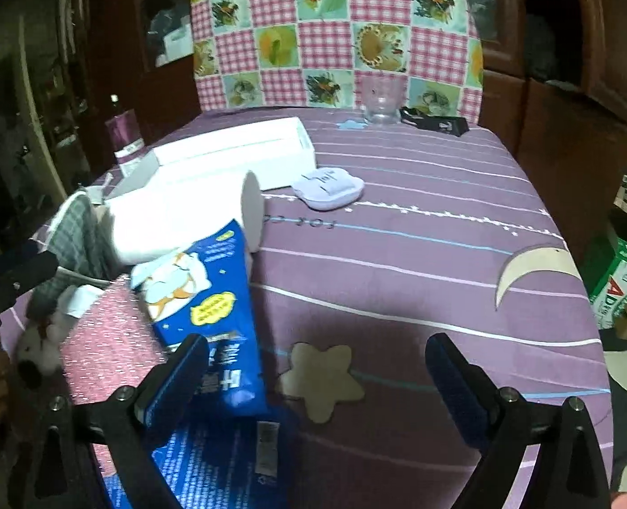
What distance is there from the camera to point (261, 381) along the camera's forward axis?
10.6 centimetres

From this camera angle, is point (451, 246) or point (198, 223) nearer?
point (198, 223)

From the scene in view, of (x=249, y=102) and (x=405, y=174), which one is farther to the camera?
(x=249, y=102)

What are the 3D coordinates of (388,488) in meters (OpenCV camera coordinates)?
(0.034, 0.109, 0.090)

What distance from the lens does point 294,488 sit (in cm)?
9.4

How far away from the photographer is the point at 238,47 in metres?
0.551

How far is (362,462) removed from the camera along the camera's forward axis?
0.336ft

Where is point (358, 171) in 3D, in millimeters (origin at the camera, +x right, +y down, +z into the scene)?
(55, -102, 325)

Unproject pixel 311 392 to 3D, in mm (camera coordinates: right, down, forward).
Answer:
(-1, 74, 134)

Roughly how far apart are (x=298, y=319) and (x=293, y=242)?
7.8 centimetres

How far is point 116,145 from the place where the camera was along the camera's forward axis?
13.90 inches

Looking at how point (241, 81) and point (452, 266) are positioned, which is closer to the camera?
point (452, 266)

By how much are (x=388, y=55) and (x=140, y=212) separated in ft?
1.848

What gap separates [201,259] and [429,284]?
154 millimetres

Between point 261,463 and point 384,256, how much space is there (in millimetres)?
166

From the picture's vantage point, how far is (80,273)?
0.160 m

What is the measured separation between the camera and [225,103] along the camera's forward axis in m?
0.699

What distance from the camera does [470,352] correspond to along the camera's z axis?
13.9cm

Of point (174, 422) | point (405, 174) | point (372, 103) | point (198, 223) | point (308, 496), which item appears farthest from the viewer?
point (372, 103)

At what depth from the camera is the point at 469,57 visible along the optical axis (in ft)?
1.301

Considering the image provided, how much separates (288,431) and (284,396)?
0.067 ft

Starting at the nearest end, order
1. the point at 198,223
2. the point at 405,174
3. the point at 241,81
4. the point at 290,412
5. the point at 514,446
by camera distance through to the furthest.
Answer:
the point at 514,446
the point at 290,412
the point at 198,223
the point at 405,174
the point at 241,81

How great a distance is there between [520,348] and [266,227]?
229mm
